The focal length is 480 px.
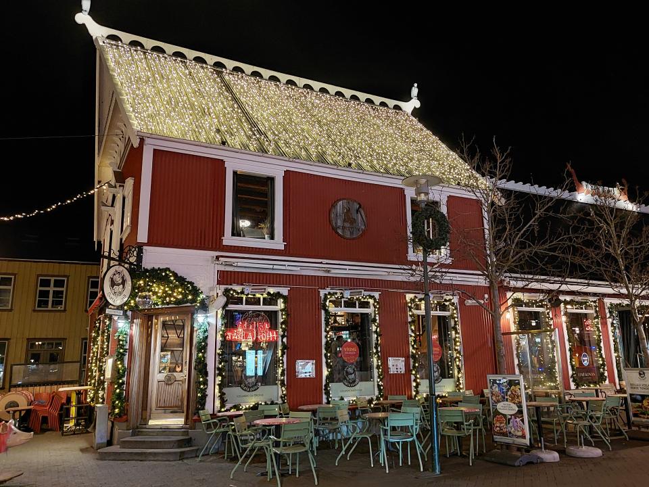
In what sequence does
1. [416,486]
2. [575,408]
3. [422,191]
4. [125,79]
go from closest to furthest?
[416,486], [422,191], [575,408], [125,79]

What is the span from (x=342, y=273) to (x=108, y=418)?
667 cm

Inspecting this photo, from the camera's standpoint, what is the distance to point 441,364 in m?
14.3

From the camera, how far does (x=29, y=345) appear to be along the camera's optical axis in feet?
70.6

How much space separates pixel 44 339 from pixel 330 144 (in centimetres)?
1635

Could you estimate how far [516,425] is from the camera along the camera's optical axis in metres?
8.88

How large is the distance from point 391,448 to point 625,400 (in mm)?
6295

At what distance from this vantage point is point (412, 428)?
8.96 metres

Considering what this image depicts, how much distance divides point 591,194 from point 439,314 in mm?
7057

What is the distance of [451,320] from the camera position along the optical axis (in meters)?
14.7

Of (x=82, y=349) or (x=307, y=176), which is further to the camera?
(x=82, y=349)

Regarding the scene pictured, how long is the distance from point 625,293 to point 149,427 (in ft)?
55.6

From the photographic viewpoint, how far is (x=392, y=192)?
48.6 ft

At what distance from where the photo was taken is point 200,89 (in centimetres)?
1448

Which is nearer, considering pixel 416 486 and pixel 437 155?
pixel 416 486

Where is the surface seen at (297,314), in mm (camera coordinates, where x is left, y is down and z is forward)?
(706, 1839, 12453)

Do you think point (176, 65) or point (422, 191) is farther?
point (176, 65)

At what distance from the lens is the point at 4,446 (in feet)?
24.7

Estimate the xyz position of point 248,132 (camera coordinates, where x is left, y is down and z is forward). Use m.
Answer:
(2.12, -3.08, 13.48)

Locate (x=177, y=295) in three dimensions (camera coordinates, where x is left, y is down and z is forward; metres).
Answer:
(3.38, 1.21, 11.11)

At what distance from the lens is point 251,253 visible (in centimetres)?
1239

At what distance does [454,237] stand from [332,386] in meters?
6.18

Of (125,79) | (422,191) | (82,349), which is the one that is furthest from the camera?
(82,349)
